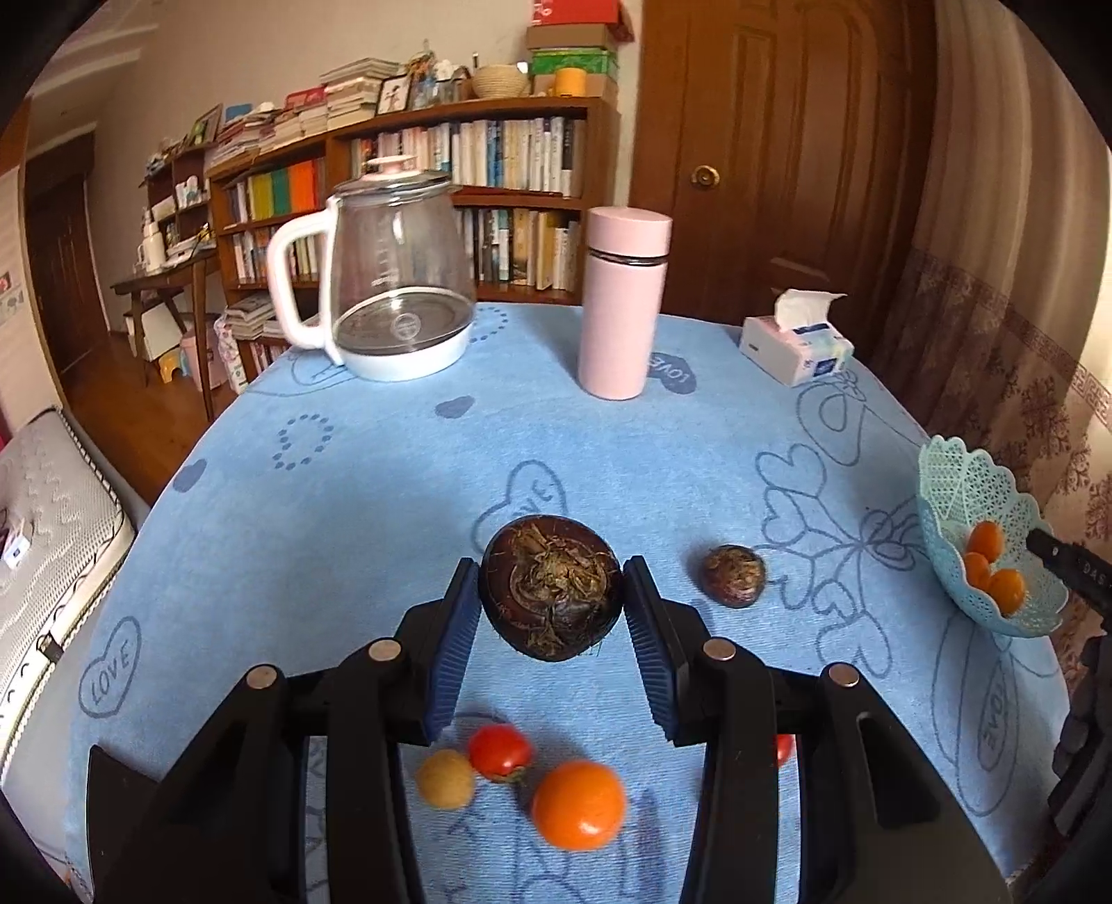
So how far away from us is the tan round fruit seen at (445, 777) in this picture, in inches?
Approximately 5.2in
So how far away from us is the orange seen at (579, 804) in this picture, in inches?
Approximately 4.8in
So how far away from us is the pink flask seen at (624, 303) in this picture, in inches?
Approximately 12.5in
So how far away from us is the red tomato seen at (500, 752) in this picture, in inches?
Approximately 5.6in
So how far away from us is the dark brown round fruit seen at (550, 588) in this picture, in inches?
Approximately 4.1in
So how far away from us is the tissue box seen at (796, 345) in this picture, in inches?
Approximately 15.6in
